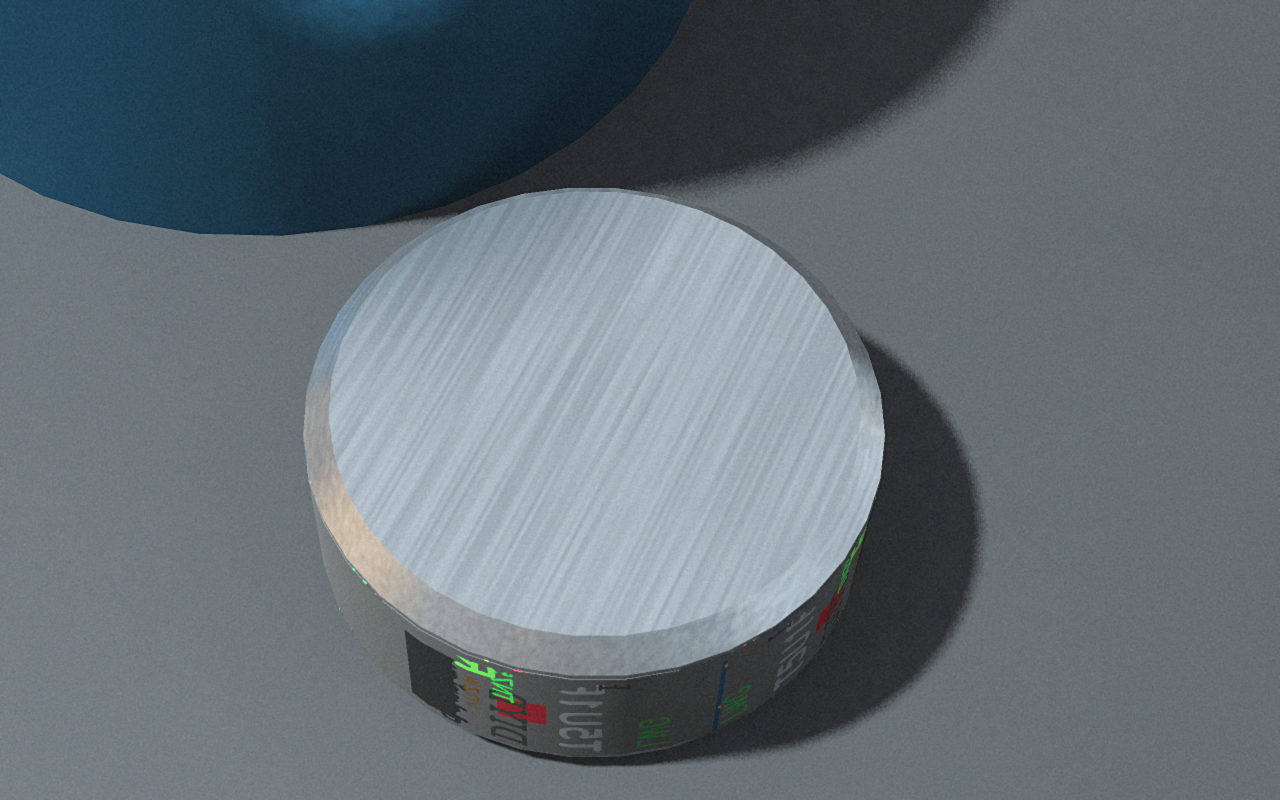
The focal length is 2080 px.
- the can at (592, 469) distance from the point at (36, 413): 10.1 cm.
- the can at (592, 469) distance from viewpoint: 29.5 cm.
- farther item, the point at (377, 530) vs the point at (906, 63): The point at (906, 63).
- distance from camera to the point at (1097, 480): 33.9 cm.
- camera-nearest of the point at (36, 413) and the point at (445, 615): The point at (445, 615).
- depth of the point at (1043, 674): 31.9 cm.
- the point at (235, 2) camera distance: 31.0 cm.
